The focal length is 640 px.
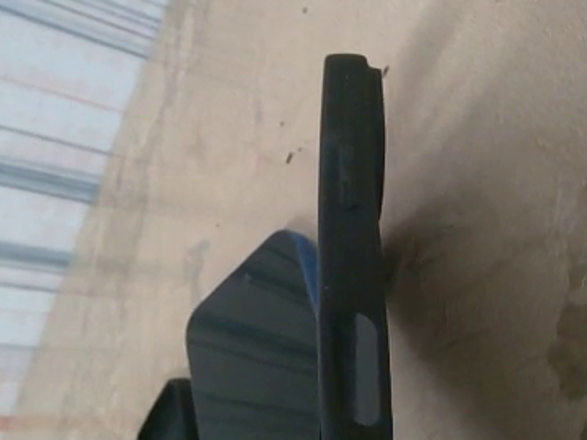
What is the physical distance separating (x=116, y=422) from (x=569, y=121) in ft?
1.09

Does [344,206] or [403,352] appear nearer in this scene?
[344,206]

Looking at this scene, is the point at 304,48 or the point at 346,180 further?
the point at 304,48

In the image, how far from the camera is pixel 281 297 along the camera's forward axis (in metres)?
0.22

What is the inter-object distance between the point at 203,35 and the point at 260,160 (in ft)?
0.40

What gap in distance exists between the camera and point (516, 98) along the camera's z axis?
155 millimetres

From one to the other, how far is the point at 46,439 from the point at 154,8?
354 mm

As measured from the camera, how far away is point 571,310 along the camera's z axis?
0.425ft

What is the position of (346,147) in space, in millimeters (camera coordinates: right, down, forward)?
(9, -13, 114)

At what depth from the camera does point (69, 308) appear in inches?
21.39

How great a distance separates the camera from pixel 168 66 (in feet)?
1.34

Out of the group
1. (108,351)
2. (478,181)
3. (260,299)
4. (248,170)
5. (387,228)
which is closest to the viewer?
(478,181)

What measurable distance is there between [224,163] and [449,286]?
6.55 inches

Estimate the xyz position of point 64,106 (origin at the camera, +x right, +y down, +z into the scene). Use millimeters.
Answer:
(-156, -77, 472)

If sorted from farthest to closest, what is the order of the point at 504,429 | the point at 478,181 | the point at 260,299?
the point at 260,299 > the point at 478,181 > the point at 504,429

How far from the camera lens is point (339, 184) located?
0.351ft

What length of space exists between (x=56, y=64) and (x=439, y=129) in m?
0.34

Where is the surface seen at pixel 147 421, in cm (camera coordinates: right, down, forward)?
(-7.0, 9.7, 31.1)

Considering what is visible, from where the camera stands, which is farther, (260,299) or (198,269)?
(198,269)

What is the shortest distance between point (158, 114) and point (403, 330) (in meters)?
0.28

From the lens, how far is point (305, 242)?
21.8cm

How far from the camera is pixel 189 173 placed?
34.7 centimetres

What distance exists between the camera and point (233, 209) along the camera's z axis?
29.0cm
